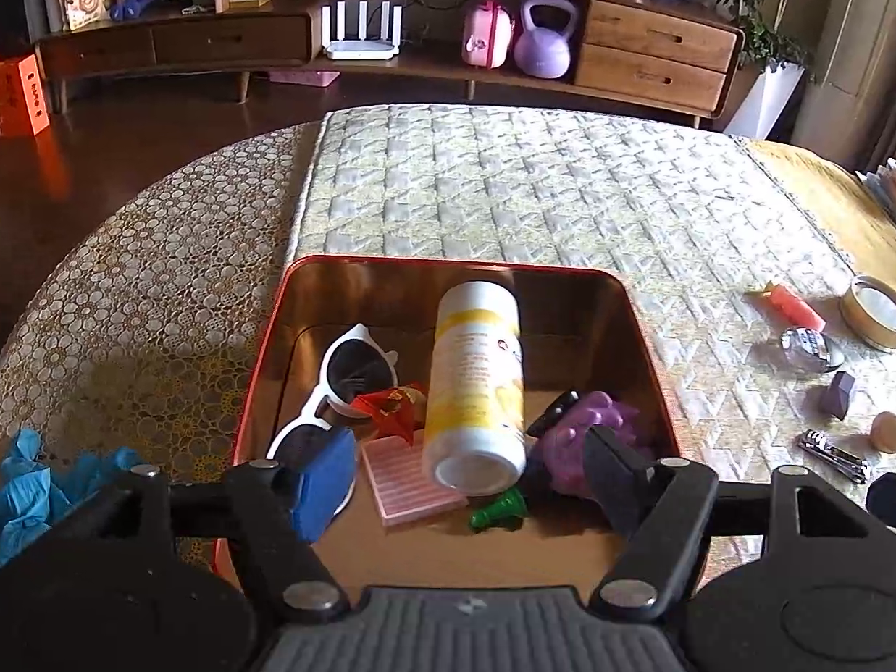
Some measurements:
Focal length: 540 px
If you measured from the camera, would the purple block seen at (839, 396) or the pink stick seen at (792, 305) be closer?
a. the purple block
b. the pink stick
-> a.
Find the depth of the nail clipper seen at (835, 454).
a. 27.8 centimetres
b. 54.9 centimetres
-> a.
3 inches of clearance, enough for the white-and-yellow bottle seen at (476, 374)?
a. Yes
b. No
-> a.
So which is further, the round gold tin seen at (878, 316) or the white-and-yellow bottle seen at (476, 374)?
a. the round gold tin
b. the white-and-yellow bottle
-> a.
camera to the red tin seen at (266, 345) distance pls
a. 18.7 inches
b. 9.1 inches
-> b.
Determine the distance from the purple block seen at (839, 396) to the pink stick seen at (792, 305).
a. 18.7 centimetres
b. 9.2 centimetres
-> b.
